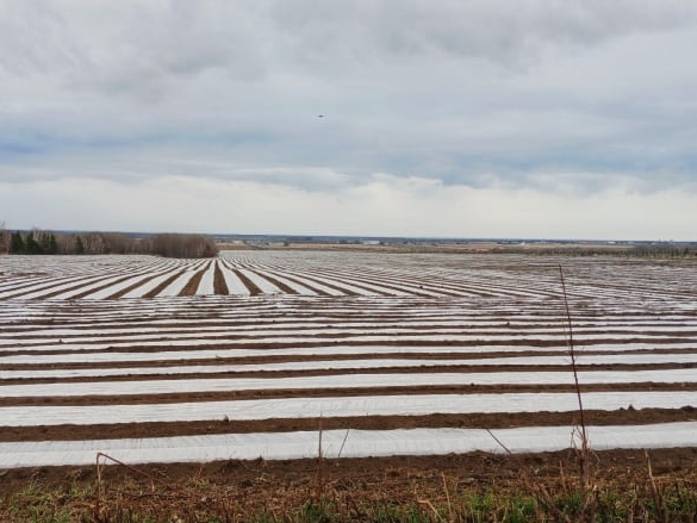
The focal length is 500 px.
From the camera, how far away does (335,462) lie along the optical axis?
4.84m

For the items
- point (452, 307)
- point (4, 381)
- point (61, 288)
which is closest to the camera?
point (4, 381)

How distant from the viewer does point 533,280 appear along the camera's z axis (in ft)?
97.8

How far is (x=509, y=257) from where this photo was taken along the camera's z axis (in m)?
70.5

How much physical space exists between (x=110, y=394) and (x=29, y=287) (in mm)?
19569

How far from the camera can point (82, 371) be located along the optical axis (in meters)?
8.00

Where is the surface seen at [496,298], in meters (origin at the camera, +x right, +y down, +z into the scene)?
(5.74, 1.45, 19.79)

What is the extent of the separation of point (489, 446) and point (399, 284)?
70.6 ft

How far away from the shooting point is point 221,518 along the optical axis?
3194 millimetres

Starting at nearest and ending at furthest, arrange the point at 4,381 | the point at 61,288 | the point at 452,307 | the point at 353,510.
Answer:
the point at 353,510
the point at 4,381
the point at 452,307
the point at 61,288

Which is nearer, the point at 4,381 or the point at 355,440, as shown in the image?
the point at 355,440

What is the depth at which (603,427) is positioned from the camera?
19.5ft

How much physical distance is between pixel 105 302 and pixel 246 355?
1072cm

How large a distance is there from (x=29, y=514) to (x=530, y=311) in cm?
1465

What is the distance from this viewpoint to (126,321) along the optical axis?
13157 mm

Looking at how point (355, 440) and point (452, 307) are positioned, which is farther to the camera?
point (452, 307)

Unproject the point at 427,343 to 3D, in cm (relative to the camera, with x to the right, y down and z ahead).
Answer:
(164, 174, 1059)

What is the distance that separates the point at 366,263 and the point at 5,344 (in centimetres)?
4263

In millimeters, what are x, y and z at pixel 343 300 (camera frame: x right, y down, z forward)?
(-200, 1481, 18617)

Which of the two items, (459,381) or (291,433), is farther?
(459,381)

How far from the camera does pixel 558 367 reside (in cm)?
872

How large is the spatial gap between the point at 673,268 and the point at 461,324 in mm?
40478

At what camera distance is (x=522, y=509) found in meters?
3.57
